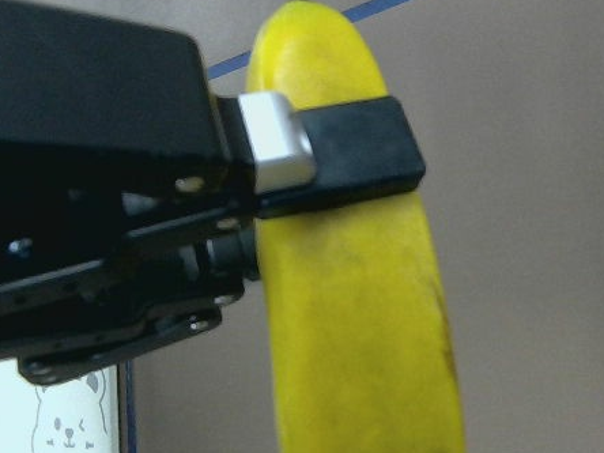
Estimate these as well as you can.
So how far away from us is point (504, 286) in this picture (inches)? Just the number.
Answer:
12.8
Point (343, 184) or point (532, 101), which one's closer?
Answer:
point (343, 184)
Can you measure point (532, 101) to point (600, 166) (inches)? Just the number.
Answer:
1.9
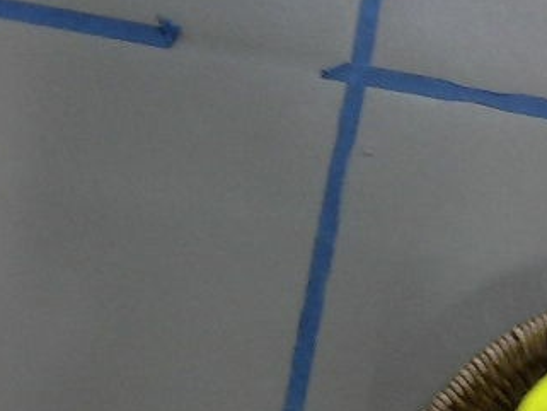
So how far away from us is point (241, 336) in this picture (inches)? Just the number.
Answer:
14.4
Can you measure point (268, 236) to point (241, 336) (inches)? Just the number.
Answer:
1.9
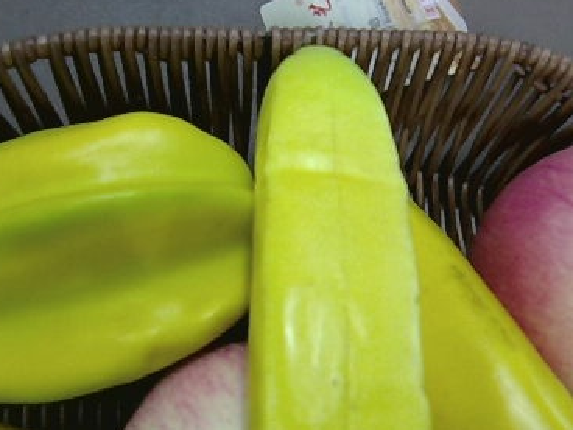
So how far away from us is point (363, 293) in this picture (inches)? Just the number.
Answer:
5.6
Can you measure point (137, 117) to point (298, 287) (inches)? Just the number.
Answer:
3.0
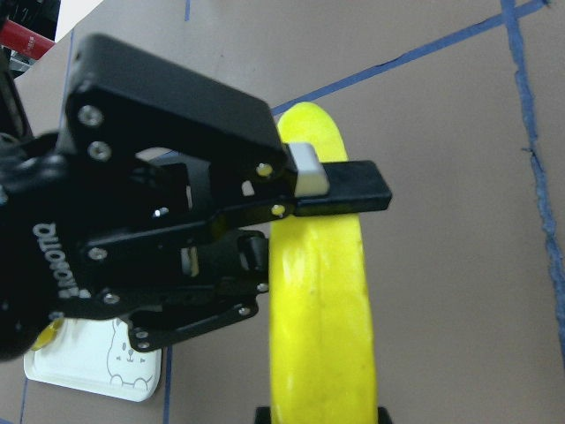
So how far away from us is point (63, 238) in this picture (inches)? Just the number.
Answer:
5.0
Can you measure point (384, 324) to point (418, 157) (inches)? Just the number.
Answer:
5.5
